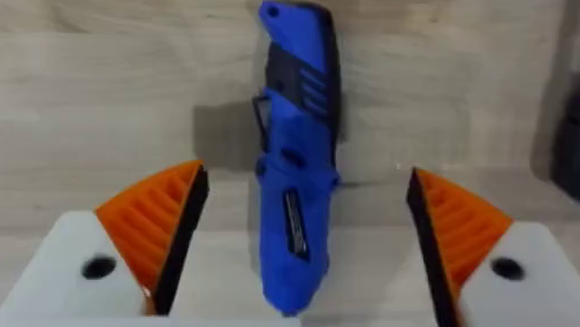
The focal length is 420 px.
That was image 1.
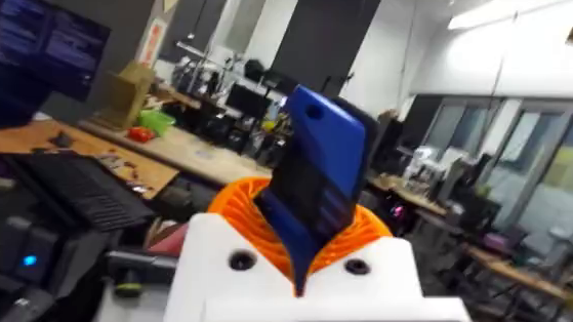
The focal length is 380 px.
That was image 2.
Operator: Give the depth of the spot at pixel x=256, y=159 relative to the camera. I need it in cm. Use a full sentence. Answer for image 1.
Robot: The camera is separated from the spot at pixel x=256, y=159 by 30 cm.
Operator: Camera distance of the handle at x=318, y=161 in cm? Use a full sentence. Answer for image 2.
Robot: The handle at x=318, y=161 appears at a camera distance of 17 cm.
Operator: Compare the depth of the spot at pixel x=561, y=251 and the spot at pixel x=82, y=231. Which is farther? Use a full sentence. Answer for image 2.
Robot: Measured from the camera, the farther of the spot at pixel x=561, y=251 and the spot at pixel x=82, y=231 is the spot at pixel x=561, y=251.
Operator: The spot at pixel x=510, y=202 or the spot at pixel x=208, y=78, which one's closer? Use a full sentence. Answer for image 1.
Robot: Between the spot at pixel x=510, y=202 and the spot at pixel x=208, y=78, the nearer to the camera turns out to be the spot at pixel x=208, y=78.
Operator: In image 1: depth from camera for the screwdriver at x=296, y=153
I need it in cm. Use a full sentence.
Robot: The screwdriver at x=296, y=153 appears at a camera distance of 26 cm.
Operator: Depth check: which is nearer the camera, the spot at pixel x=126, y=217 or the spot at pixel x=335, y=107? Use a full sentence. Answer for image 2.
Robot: Between the spot at pixel x=335, y=107 and the spot at pixel x=126, y=217, the nearer to the camera turns out to be the spot at pixel x=335, y=107.
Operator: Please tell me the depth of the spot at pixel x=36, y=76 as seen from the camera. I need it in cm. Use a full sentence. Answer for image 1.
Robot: In camera coordinates, the spot at pixel x=36, y=76 has a depth of 27 cm.
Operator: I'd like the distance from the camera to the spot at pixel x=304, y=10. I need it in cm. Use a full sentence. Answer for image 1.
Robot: Looking through the camera, the spot at pixel x=304, y=10 is about 25 cm away.
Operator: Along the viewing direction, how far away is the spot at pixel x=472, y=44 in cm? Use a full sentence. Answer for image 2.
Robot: The spot at pixel x=472, y=44 lies at roughly 576 cm from the camera.
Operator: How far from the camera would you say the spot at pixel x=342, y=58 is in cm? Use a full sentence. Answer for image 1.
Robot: Seen from the camera, the spot at pixel x=342, y=58 lies at a depth of 29 cm.
